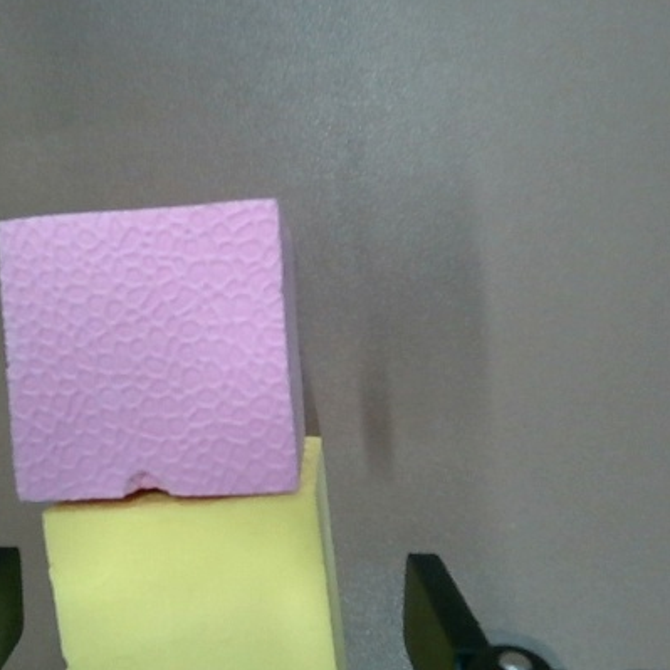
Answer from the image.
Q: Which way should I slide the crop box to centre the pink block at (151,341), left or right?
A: left
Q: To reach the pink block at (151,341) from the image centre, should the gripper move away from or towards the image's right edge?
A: away from
